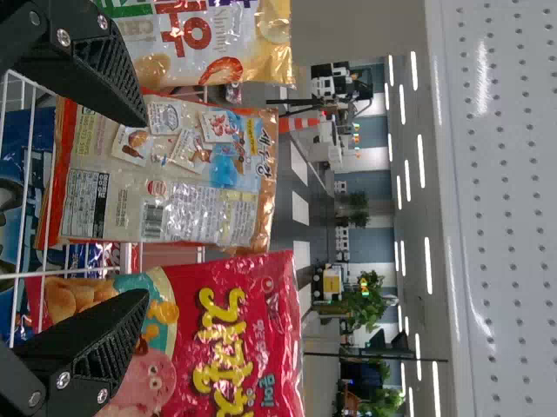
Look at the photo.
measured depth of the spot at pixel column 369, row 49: 226.4 centimetres.
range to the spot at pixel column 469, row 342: 29.5 centimetres.
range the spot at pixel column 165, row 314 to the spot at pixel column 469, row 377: 26.9 centimetres.
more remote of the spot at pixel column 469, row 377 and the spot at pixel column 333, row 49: The spot at pixel column 333, row 49.
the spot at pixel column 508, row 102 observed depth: 31.4 centimetres.
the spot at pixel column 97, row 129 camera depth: 30.0 centimetres.
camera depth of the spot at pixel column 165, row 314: 30.4 centimetres.
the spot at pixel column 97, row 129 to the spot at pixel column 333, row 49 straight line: 220.6 centimetres.
